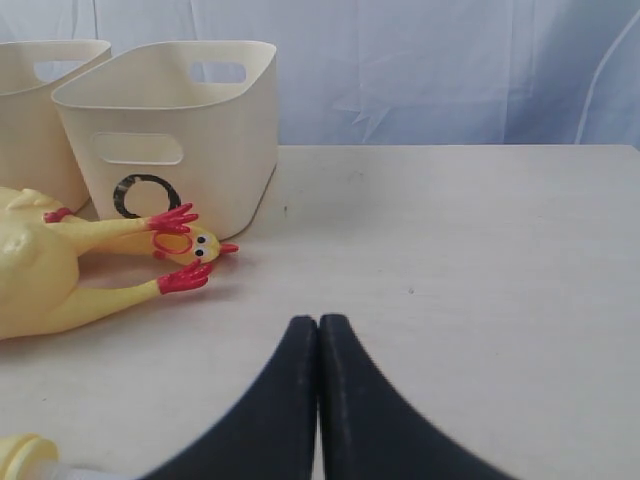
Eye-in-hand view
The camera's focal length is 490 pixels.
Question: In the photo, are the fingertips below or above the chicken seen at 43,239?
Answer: Below

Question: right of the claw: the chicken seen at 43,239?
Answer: No

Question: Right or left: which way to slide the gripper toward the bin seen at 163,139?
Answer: Left

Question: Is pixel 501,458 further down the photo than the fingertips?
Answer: Yes

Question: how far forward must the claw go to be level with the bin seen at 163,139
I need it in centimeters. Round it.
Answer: Roughly 34 centimeters

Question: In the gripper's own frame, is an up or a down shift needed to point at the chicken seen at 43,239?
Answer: Down

